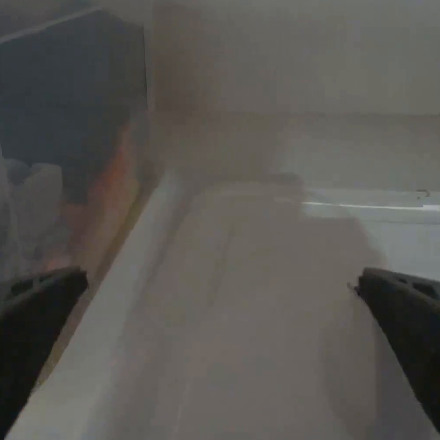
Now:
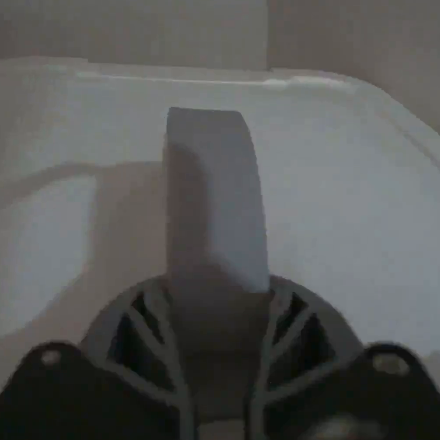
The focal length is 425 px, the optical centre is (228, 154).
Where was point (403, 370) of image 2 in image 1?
on the gripper
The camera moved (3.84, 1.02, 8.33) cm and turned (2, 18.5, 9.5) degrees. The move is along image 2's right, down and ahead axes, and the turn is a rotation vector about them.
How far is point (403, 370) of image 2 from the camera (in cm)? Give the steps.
Same point in image 1: it moves with the camera, so can't triangulate
Estimated depth ≈ 7.4 cm
